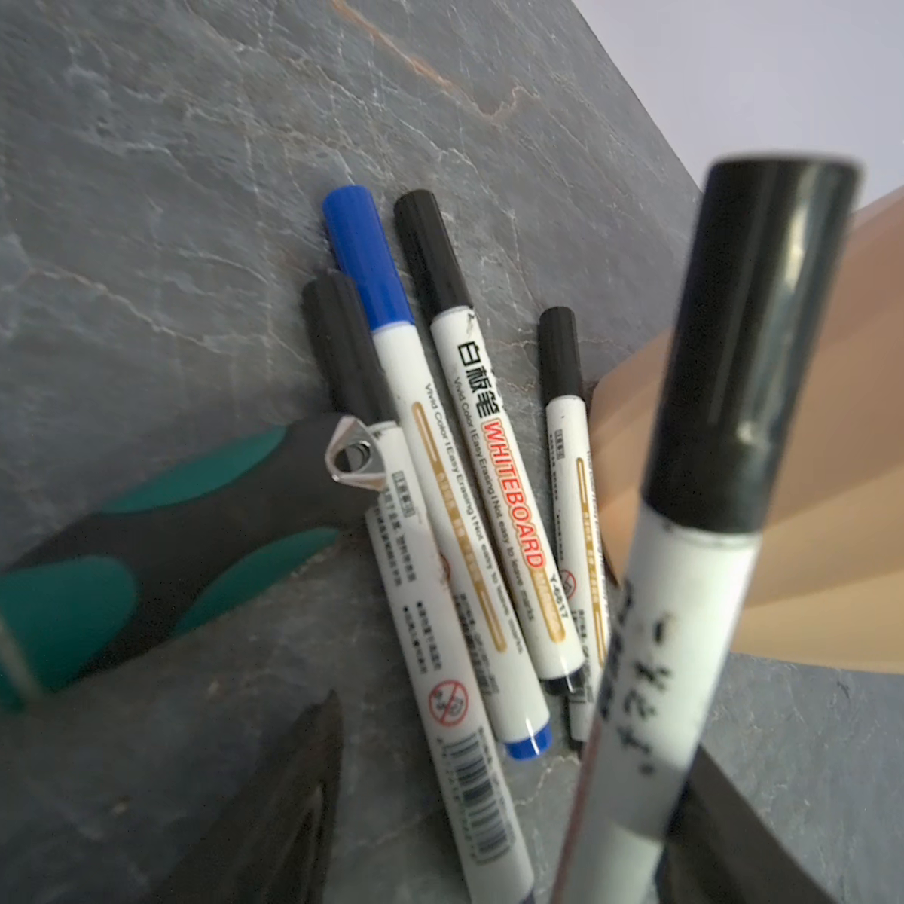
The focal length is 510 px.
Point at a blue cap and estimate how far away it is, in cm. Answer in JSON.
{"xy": [352, 215], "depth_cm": 12.6}
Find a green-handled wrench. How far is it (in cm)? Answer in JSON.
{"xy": [145, 569], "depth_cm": 7.3}
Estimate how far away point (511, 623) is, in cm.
12.6
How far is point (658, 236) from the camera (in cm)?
31.5
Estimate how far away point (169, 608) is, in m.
0.074
